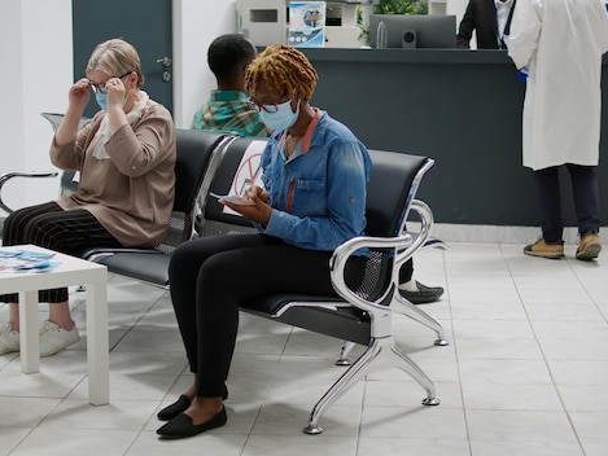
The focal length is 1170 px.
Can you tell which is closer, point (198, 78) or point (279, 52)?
point (279, 52)

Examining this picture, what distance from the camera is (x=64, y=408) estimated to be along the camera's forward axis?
3.58 metres

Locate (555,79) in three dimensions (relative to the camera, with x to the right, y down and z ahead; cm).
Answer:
(131, -77, 605)

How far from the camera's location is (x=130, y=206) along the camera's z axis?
4.29 m

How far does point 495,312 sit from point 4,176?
6.95ft

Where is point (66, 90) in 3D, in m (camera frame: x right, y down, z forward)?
(-1.22, -0.71, 6.06)

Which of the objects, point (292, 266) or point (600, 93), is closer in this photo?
point (292, 266)

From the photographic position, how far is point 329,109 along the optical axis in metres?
6.67

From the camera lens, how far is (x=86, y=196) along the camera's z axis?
443 cm

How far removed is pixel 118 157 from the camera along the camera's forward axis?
4144 millimetres

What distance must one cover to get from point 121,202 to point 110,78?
46cm

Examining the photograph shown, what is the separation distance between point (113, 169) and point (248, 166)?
496 mm

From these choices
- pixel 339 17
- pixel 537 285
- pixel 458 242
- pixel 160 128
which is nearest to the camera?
pixel 160 128

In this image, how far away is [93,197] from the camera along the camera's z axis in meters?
4.38

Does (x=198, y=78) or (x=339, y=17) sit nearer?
(x=198, y=78)

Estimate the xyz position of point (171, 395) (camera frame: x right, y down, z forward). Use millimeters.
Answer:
(-420, 533, 3723)

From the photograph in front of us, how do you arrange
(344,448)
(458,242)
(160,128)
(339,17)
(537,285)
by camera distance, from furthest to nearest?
(339,17)
(458,242)
(537,285)
(160,128)
(344,448)

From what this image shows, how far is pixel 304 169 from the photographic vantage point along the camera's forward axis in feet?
11.4

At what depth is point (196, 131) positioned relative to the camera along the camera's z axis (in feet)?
14.9

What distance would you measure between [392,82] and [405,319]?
84.1 inches

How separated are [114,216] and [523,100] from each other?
9.75ft

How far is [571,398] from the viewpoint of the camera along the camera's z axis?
3.72 meters

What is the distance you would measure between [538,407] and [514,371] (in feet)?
1.38
